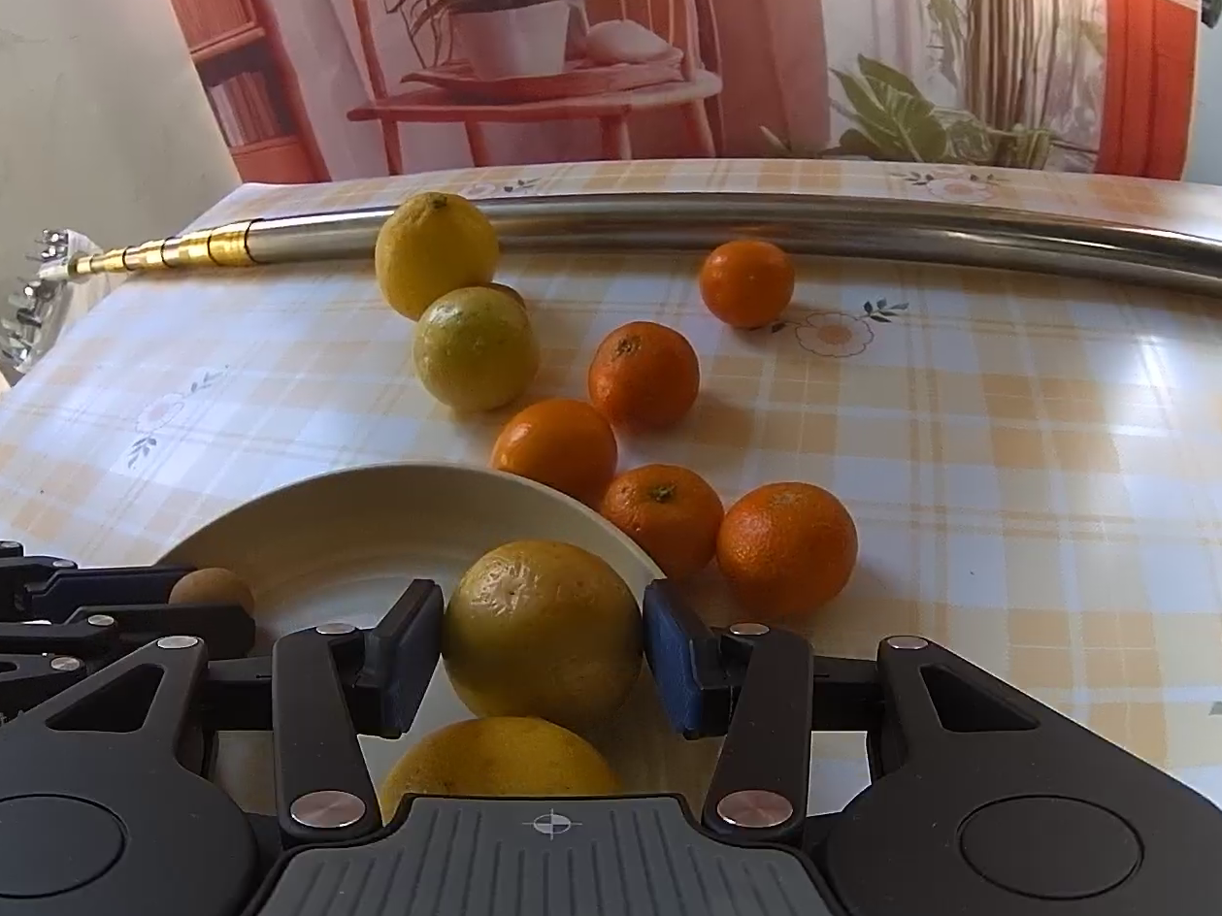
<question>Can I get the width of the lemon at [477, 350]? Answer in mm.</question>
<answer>45</answer>
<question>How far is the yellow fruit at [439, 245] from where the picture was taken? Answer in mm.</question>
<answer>298</answer>
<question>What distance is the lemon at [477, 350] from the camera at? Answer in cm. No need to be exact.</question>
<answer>26</answer>
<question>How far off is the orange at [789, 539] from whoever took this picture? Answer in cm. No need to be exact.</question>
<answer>17</answer>
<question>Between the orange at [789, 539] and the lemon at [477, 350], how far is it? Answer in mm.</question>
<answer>133</answer>
